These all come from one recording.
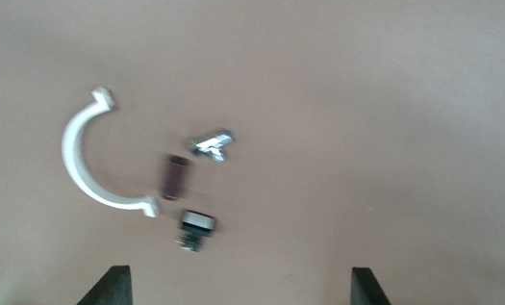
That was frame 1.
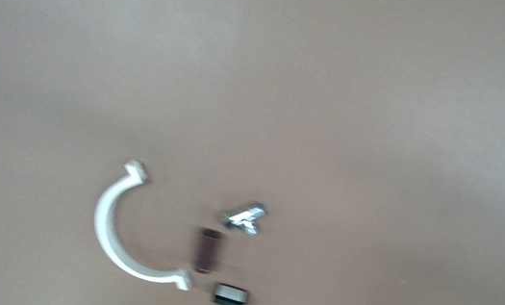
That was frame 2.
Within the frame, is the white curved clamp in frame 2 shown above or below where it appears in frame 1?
below
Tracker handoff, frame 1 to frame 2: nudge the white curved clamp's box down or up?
down
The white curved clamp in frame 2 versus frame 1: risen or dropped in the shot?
dropped
